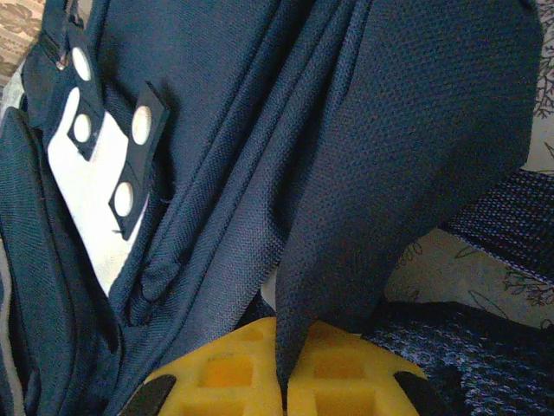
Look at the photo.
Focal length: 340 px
Measure how much further back the spot at pixel (x=73, y=132) is relative to the spot at pixel (x=193, y=164). Roughly is fine. 67 mm
Measure how much further back the spot at pixel (x=135, y=159) is relative to the spot at pixel (x=213, y=80). Roughly is fine. 25 mm
From where this photo was taken, how far away is the spot at pixel (x=132, y=190)? Roughly is fine. 143 mm
If I drew a straight line from the spot at pixel (x=213, y=80) to the spot at pixel (x=73, y=132), how long would it be? Roughly is fine. 116 mm
Determine the distance from the spot at pixel (x=193, y=164) to the spot at pixel (x=135, y=159). Roughly is fine. 38 mm
The spot at pixel (x=132, y=296): less than 200 mm from camera? yes
Tell me the distance between the camera and the spot at pixel (x=146, y=320). Roughly is fine. 145 mm
